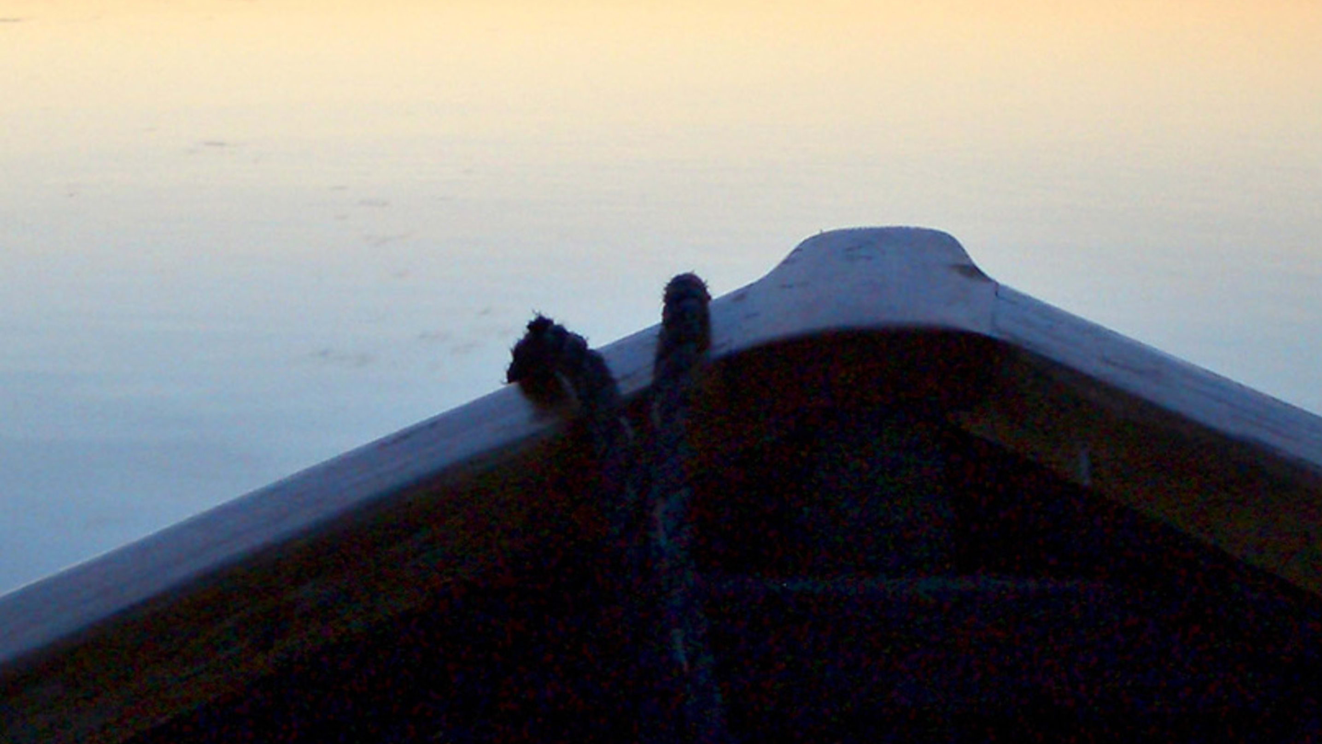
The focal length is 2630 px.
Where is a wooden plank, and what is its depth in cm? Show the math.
Location: (939, 645)
Opposite edges: (713, 637), (1177, 655)
Apparent size = √((1177 − 713)² + (655 − 637)²) = 464 px
Real size ≈ 30.1 cm
Distance = focal length × real size ÷ apparent size = 2630 × 30.1 ÷ 464 = 170.6 cm
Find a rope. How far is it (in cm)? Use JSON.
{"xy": [685, 698], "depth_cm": 158.2}
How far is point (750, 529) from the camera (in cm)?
181.4
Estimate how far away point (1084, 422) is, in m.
1.72
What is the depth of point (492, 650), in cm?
174.1
